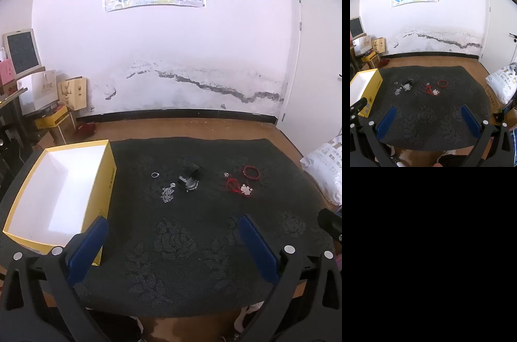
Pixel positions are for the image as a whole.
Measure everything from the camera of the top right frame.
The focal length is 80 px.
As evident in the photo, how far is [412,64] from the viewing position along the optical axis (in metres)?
1.492

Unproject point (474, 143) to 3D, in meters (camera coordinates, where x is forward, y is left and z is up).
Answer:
(0.239, -0.190, -0.265)

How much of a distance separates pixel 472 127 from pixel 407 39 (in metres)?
1.788

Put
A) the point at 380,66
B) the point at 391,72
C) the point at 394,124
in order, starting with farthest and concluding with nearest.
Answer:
the point at 380,66, the point at 391,72, the point at 394,124

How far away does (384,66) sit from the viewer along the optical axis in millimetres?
1447

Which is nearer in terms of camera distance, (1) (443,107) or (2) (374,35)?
(1) (443,107)

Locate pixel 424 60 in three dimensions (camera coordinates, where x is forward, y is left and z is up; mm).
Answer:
(1587, 188, 473)

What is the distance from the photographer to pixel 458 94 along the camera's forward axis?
43.2cm

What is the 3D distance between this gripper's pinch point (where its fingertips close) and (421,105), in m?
0.267

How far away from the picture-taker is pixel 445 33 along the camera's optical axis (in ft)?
4.537

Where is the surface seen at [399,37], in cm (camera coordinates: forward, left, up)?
(137.5, 70.9, 100.2)

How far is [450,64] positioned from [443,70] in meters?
0.975

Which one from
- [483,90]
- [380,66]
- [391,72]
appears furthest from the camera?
[380,66]

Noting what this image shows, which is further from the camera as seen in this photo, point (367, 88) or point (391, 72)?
point (391, 72)

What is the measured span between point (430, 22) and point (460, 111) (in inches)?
62.74

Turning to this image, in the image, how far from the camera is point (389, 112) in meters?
0.086

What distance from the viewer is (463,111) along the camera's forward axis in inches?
4.15

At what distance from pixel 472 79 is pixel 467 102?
8.17 inches

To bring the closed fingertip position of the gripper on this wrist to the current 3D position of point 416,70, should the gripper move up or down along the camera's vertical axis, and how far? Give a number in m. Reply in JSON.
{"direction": "up", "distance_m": 0.135}

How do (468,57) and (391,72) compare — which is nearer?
(391,72)

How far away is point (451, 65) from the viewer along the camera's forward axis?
1.492m

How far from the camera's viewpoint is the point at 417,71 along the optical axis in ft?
1.884

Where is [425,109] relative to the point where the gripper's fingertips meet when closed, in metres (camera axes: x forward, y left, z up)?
(0.236, 0.028, -0.090)

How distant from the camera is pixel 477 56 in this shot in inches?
67.58

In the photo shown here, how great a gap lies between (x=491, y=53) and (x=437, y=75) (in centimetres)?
144.7

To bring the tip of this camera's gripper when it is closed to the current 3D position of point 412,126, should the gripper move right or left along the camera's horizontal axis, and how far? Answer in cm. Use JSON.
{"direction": "left", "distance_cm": 8.4}

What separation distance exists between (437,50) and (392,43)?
1048mm
